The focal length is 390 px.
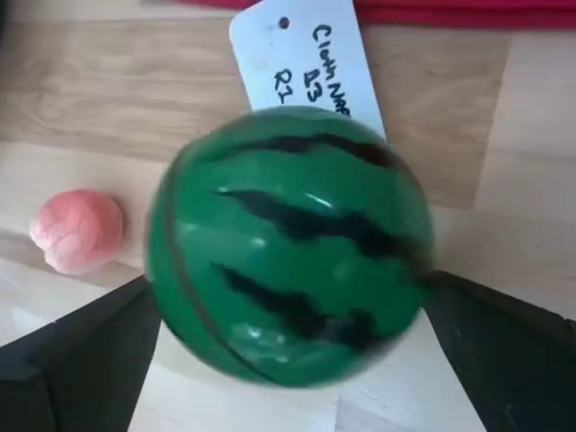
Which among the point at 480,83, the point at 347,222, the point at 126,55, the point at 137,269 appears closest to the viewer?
the point at 347,222

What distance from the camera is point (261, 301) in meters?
0.070

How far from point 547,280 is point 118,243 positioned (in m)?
0.134

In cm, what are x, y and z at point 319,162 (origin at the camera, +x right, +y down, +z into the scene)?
(0.6, -1.0, 7.3)

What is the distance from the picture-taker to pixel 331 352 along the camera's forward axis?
0.074 m

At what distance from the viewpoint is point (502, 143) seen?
0.319 ft

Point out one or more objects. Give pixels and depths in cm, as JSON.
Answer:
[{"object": "white paper tag", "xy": [307, 60], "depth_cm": 9.7}]

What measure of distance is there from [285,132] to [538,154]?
62mm

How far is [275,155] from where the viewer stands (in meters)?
0.073

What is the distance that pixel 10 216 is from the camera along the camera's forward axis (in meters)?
0.166

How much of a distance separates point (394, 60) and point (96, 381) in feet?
0.322

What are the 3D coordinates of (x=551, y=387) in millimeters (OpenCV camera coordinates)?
(45, 30, 70)

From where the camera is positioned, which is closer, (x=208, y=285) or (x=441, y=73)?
(x=208, y=285)

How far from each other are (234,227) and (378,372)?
0.270 ft

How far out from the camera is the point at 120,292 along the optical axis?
0.288ft

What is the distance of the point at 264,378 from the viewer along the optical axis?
7.7 cm

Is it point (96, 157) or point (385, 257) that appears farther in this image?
point (96, 157)

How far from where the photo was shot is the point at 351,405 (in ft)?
0.433
